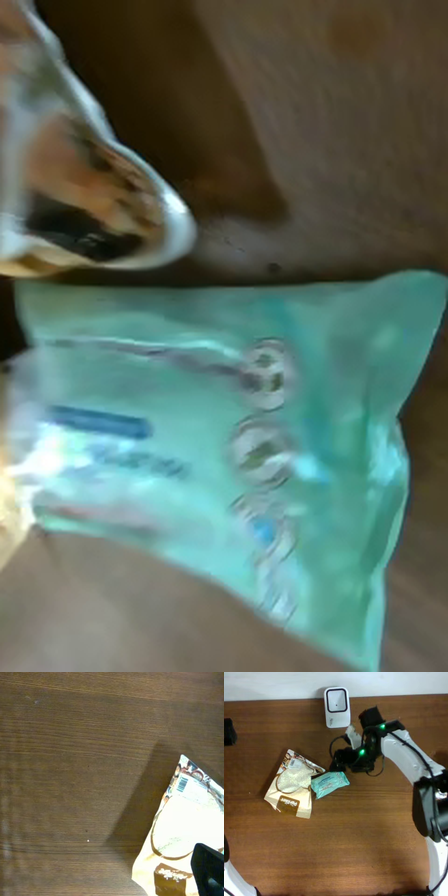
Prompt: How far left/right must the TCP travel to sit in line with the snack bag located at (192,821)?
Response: 15.7 centimeters to the right.

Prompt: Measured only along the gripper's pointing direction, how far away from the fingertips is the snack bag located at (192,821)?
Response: 18.9 centimeters.

